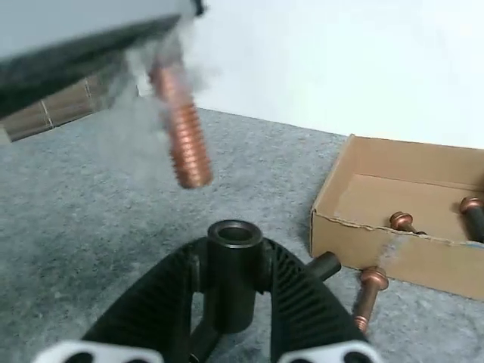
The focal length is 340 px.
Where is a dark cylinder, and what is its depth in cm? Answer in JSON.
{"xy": [234, 243], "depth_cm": 11.2}
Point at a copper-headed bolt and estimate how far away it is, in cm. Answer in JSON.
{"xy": [373, 279], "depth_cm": 25.6}
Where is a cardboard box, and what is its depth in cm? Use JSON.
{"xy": [379, 178], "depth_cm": 39.1}
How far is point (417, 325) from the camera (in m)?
0.235
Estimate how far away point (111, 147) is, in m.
0.527
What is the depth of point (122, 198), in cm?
40.2
